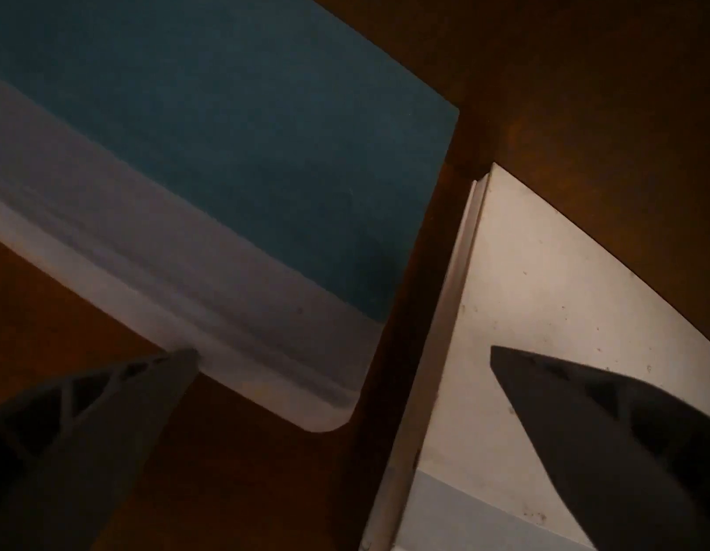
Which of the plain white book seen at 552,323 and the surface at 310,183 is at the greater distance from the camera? Looks like the plain white book seen at 552,323.
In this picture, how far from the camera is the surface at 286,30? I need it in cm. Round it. Around 17 centimeters.
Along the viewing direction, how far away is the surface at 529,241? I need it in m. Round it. The camera is 0.21 meters from the surface at 529,241.
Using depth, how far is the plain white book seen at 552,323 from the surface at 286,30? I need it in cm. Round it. The distance is about 17 centimeters.
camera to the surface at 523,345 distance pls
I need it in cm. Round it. Looks like 18 centimeters.
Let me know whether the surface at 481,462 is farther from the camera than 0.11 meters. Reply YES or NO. YES
